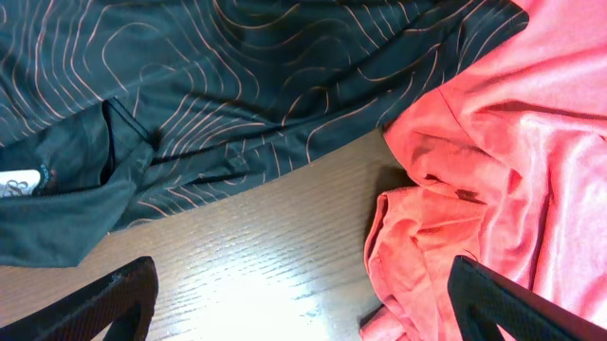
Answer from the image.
<question>Does the hand's line of travel pass the black garment at (x=239, y=84) at a distance of 34mm or less?
A) No
B) Yes</question>
<answer>A</answer>
<question>Left or right of the gripper: the white label?
A) right
B) left</question>
<answer>B</answer>
<question>To center the gripper on the red garment at (x=496, y=142), go left or right?
A) left
B) right</question>
<answer>B</answer>
